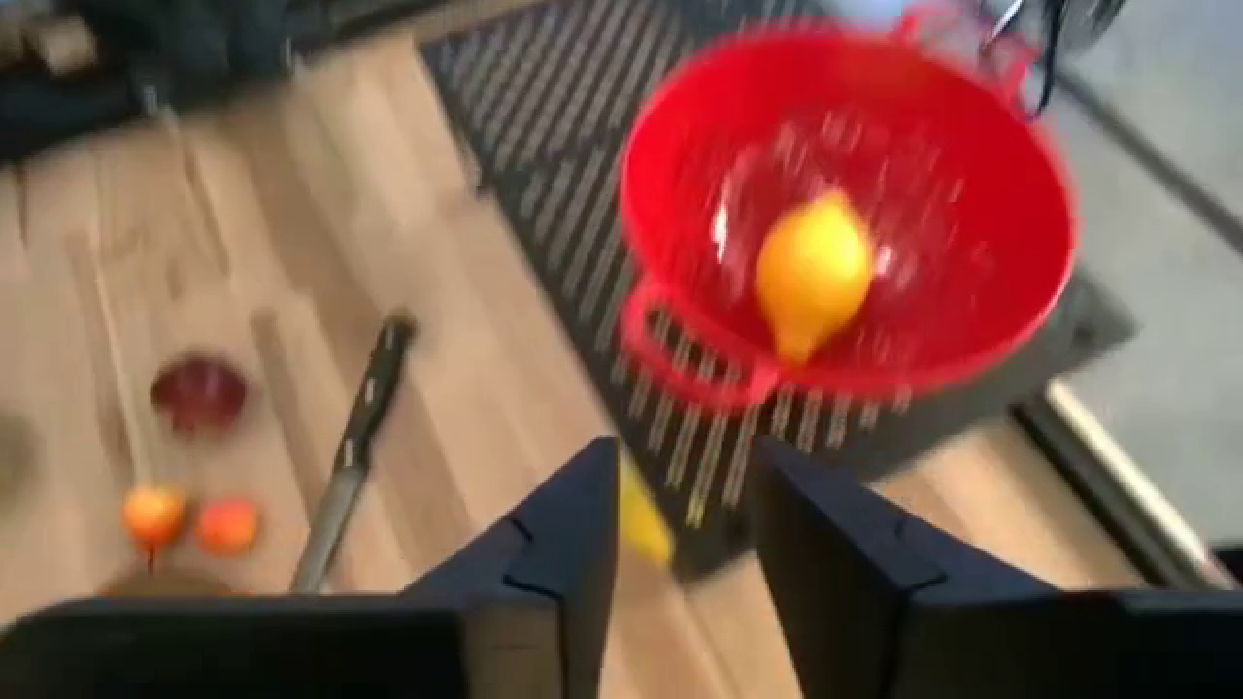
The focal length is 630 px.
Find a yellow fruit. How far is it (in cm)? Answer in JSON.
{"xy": [812, 265], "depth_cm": 22.3}
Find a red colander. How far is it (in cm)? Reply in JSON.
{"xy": [917, 134], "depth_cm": 25.6}
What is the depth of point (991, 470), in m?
0.377
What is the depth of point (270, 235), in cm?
45.8
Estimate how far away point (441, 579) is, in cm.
6.0
